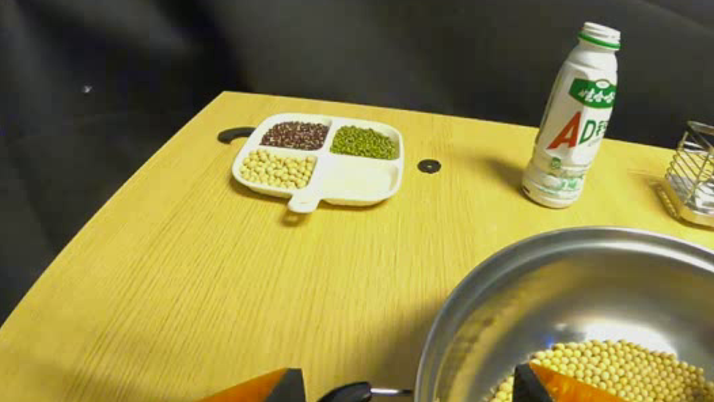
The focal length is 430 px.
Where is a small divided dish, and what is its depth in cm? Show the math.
Pixel: (359, 179)
Endpoints: (234, 157), (402, 171)
Size in the image = sqrt((402 - 234)**2 + (171 - 157)**2) = 169 px
Physical size ~ 16.3 cm
Distance = focal length * physical size / size in the image = 430 * 16.3 / 169 = 41.5 cm
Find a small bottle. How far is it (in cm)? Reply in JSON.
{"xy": [581, 98], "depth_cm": 37.0}
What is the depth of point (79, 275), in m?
0.24
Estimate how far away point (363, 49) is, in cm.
60.8
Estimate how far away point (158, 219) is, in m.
0.31
